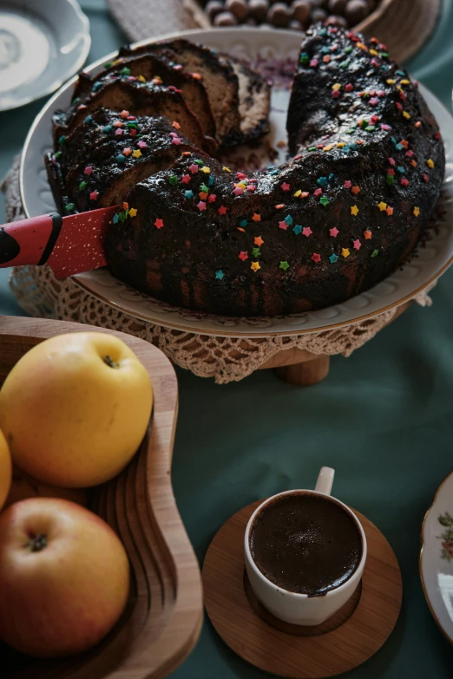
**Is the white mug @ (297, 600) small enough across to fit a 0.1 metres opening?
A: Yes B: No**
A

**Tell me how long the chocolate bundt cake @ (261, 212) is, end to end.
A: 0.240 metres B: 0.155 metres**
A

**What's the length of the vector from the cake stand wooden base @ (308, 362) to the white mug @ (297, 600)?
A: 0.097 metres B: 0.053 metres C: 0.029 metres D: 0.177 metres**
D

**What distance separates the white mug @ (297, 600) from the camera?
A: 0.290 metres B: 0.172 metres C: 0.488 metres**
C

